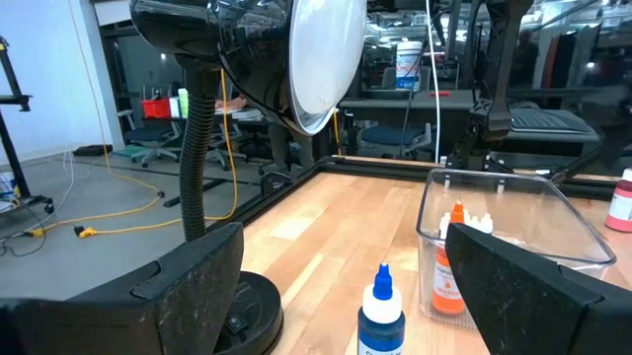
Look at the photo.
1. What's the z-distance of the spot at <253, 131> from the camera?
2.72 meters.
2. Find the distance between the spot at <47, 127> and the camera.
3.03 meters.
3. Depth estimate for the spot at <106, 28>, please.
3.28 meters.
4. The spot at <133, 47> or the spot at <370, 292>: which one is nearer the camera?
The spot at <370, 292>.
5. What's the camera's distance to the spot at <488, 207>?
0.47 meters.
